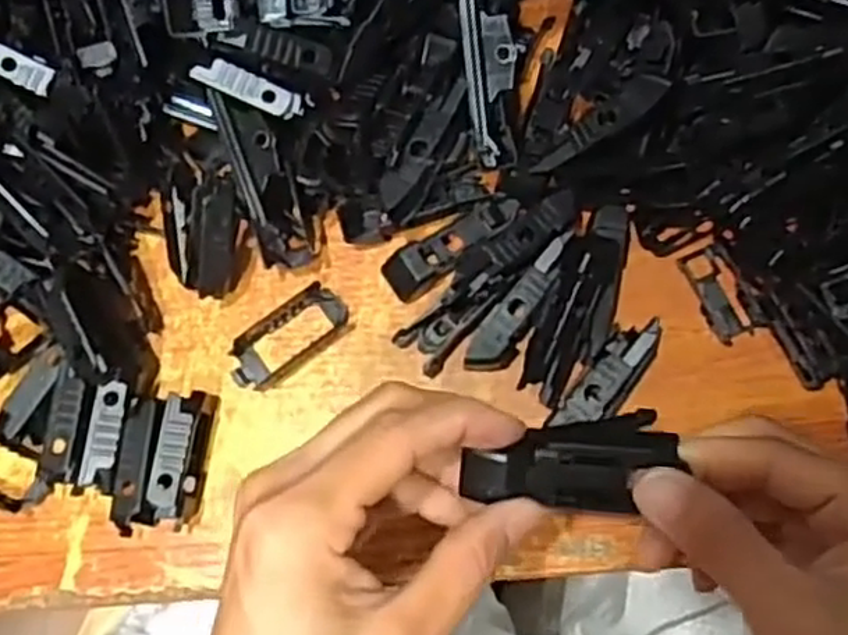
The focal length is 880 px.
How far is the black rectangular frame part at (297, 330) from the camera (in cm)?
36.2
